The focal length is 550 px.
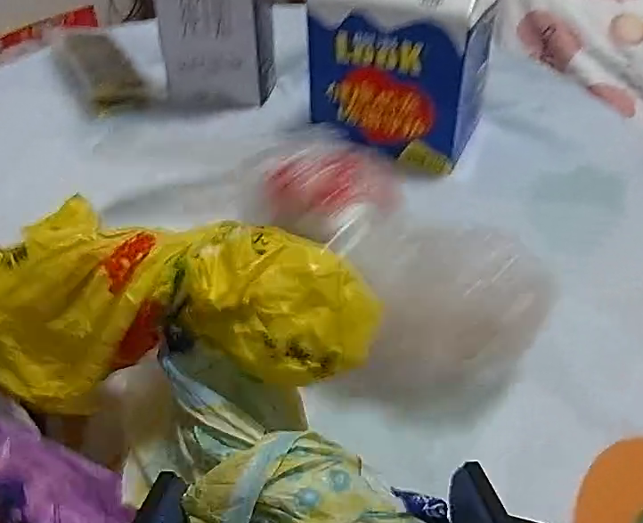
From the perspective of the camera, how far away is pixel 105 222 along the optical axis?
0.219m

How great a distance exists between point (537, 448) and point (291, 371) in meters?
0.081

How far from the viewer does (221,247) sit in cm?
11.2

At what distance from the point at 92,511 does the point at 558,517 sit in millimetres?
117

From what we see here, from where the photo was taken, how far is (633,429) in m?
0.141

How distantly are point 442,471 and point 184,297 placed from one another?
0.083 meters

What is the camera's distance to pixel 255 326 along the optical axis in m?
0.105

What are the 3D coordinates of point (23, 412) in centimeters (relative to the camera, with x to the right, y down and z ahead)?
(-7.7, 3.7, 12.4)

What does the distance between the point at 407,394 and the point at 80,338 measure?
0.092 m

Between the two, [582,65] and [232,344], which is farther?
[582,65]

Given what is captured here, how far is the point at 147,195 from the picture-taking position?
0.761 feet

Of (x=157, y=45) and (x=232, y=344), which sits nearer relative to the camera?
(x=232, y=344)

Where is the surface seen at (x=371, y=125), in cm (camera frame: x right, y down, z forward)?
(2.3, -6.2, 24.6)

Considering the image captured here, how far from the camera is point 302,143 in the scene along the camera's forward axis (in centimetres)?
26.2

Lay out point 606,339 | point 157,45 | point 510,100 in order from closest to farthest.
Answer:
1. point 606,339
2. point 510,100
3. point 157,45

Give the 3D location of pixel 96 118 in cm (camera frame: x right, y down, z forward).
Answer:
(-12.4, -8.3, 28.3)

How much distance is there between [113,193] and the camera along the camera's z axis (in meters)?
0.234

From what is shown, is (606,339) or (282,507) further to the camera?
(606,339)

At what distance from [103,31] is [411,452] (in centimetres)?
36.0

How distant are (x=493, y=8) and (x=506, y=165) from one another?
0.076 metres

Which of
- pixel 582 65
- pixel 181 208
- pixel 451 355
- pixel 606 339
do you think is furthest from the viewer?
pixel 582 65

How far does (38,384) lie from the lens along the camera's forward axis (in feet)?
0.389

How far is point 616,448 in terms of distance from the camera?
0.137 m
